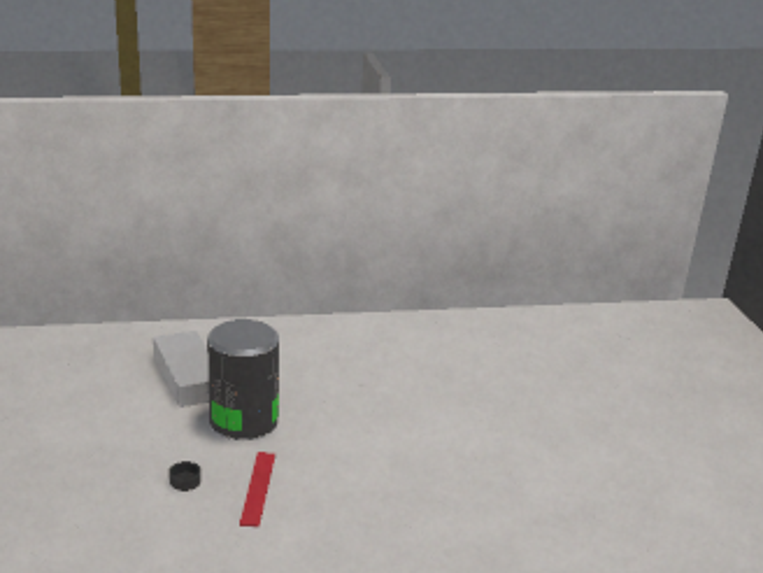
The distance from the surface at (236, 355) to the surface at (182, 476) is 132 millimeters.
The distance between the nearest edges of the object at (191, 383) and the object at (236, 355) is 15 millimeters.
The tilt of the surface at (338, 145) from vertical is 0°.
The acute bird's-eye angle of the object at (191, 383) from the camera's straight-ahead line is 26°.
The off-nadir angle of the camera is 64°.
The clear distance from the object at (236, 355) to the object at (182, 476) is 65 millimeters.
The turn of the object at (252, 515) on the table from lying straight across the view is 88°.
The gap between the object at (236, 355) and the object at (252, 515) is 22 millimeters.
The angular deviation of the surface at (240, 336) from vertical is 90°.
